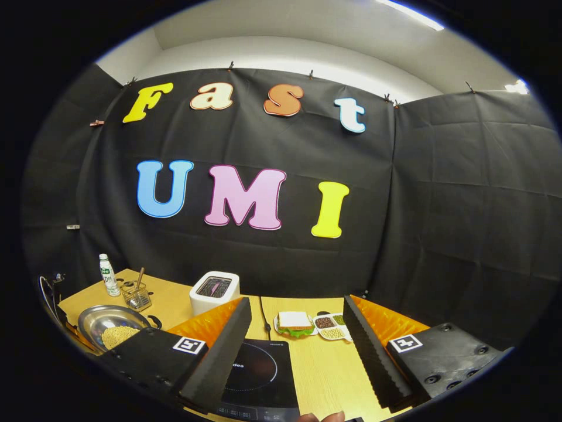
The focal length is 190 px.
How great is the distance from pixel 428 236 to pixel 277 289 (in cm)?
84.7

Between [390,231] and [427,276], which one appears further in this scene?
[390,231]

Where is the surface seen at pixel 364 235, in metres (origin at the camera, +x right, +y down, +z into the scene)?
(0.462, 0.157, 0.977)

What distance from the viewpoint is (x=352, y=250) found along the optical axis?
3.174 ft

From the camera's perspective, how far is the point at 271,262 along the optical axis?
0.914m

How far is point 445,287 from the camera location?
1.838 feet

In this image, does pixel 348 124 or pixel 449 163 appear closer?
pixel 449 163

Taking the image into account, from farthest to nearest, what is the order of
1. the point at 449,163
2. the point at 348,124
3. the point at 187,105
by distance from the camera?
the point at 348,124
the point at 187,105
the point at 449,163

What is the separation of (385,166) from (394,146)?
0.689 ft

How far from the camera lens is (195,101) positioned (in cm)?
81.3

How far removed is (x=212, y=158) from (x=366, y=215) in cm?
88.8

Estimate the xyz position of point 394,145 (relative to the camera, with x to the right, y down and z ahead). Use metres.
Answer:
(0.749, -0.512, 1.041)

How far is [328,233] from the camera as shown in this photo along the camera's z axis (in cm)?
95.1

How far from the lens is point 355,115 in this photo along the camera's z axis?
39.43 inches

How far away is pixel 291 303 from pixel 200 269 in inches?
19.30

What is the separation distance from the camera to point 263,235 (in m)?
0.912

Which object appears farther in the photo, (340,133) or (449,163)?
(340,133)

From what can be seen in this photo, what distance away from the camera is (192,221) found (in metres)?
0.864

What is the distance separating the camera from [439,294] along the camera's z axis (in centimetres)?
57.5

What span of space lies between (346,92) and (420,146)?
65.3 cm

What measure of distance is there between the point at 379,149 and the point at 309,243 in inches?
30.59

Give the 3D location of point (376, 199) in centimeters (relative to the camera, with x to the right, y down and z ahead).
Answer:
(54.6, -7.7, 99.1)

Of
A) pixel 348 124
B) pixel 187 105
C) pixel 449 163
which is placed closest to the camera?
pixel 449 163
